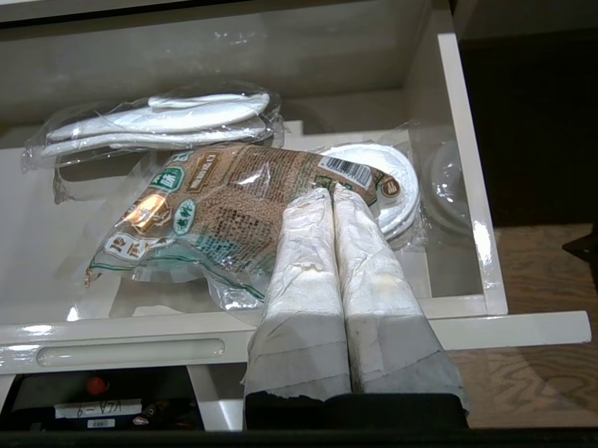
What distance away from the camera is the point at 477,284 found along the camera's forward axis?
0.983 feet

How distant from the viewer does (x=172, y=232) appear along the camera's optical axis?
36.4 centimetres

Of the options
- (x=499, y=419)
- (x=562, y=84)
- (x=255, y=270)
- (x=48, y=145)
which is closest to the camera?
(x=255, y=270)

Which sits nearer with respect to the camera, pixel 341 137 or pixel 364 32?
pixel 364 32

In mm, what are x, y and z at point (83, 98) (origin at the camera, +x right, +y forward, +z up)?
(-257, 473, 149)

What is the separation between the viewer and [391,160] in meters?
0.420

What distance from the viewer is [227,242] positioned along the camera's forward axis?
1.186 feet

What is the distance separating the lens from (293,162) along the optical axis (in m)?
0.373

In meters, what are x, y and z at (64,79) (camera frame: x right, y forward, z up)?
(-0.256, 0.433, 0.157)

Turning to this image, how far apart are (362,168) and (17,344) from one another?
1.022 ft

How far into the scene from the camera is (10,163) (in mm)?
516

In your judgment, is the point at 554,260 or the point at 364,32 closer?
the point at 364,32

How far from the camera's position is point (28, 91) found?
449mm

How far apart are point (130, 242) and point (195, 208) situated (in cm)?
6.6

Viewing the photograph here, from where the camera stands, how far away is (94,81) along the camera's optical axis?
439 millimetres

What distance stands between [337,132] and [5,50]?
351 millimetres

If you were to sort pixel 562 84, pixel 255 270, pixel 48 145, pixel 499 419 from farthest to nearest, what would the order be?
pixel 562 84 → pixel 499 419 → pixel 48 145 → pixel 255 270

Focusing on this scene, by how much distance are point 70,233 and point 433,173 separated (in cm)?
42.5

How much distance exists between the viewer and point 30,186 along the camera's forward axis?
50.5cm

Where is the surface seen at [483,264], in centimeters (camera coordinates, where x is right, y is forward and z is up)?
(13.5, 29.3, -3.0)

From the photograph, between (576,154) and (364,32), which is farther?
(576,154)

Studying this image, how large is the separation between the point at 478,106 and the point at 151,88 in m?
0.770

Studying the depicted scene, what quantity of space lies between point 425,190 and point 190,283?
0.914 feet
